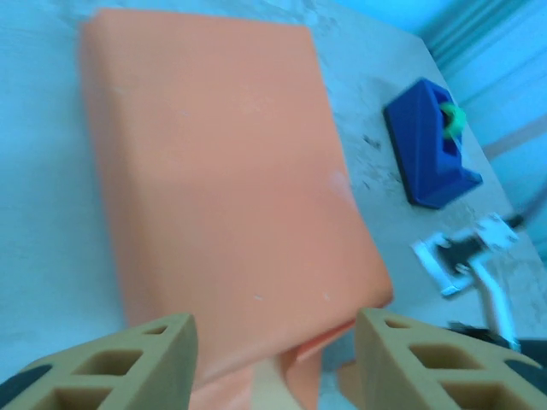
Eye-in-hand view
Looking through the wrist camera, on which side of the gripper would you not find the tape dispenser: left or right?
left
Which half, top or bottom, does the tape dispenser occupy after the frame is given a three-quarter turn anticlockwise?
bottom
